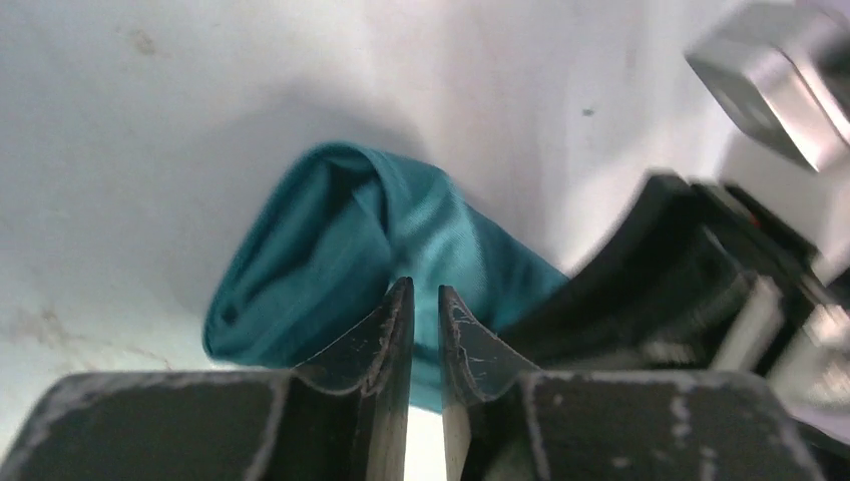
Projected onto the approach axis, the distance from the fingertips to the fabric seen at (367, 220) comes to 0.015 metres.
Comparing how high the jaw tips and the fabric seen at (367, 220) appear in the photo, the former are lower.
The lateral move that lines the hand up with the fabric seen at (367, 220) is 0.018 metres left.
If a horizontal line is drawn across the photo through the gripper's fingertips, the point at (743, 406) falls below it.
